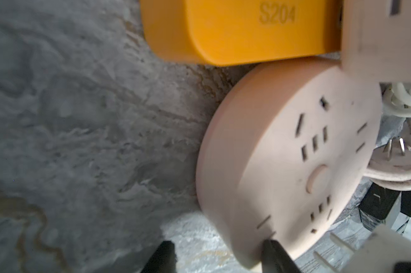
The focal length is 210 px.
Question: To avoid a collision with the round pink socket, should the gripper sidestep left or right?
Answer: left

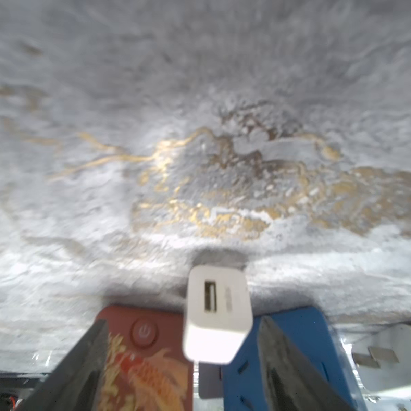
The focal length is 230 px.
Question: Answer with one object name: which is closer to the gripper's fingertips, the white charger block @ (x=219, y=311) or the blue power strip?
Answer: white charger block

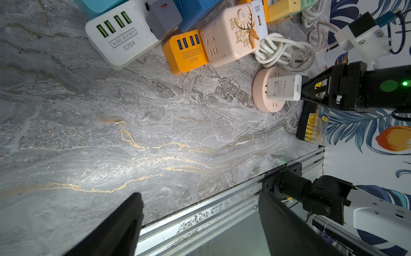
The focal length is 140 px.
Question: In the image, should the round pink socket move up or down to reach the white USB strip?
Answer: up

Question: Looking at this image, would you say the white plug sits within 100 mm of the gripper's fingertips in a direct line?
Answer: No.

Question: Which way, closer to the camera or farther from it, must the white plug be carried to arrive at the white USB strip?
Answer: closer

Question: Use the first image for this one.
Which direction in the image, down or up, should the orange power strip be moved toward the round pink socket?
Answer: down

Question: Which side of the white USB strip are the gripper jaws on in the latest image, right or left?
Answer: right

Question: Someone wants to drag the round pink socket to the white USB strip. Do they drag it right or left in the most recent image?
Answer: left

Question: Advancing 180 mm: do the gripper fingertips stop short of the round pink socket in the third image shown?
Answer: Yes.

